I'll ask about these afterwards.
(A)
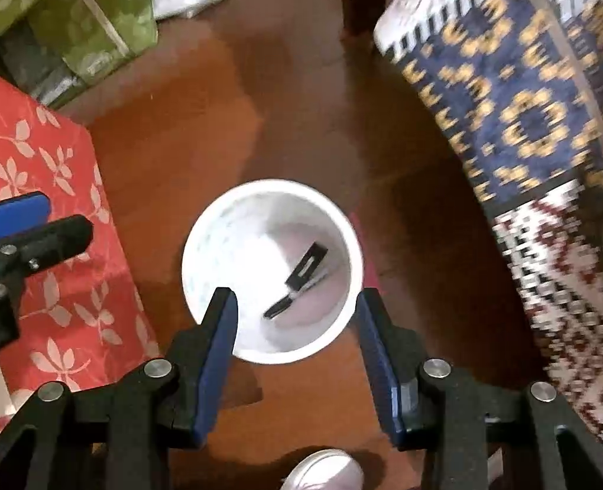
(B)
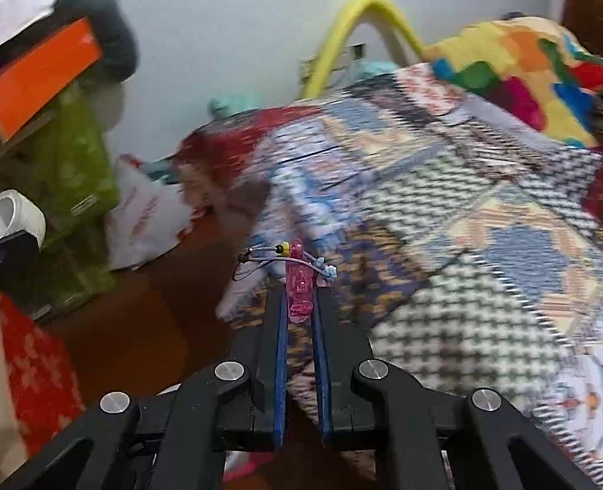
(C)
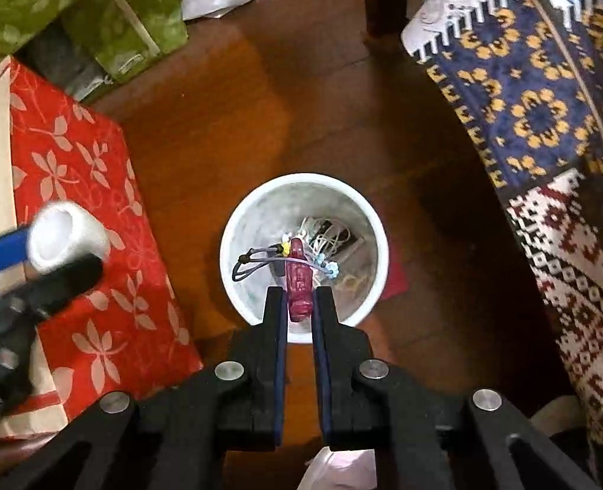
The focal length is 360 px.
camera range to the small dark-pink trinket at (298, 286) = 0.133m
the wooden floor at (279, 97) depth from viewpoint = 0.625m
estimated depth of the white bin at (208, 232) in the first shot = 0.389m
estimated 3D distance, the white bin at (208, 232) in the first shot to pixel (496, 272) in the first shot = 0.434m
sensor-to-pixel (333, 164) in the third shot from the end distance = 0.565m
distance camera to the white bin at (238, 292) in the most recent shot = 0.406m
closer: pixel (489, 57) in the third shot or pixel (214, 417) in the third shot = pixel (214, 417) in the third shot
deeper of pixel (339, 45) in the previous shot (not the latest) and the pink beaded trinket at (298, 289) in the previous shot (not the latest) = pixel (339, 45) in the previous shot (not the latest)
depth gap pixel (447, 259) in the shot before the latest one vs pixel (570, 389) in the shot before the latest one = 0.129m
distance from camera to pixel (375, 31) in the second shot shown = 1.313m
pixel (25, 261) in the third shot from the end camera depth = 0.110m
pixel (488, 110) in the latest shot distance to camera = 0.217m
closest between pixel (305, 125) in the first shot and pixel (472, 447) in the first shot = pixel (472, 447) in the first shot
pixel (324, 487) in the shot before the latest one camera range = 0.643m
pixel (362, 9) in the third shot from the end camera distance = 0.494m
